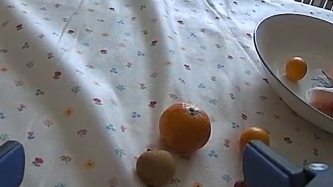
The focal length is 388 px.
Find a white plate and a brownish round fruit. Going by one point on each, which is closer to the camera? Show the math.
White plate: at (274, 30), depth ≈ 41.9 cm
Brownish round fruit: at (155, 166), depth ≈ 25.1 cm
Compare the depths: 25.1 < 41.9
Answer: brownish round fruit
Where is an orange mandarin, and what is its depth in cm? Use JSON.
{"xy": [184, 127], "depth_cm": 27.8}
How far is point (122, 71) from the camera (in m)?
0.361
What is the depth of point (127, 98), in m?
0.331
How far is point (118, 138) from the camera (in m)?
0.278
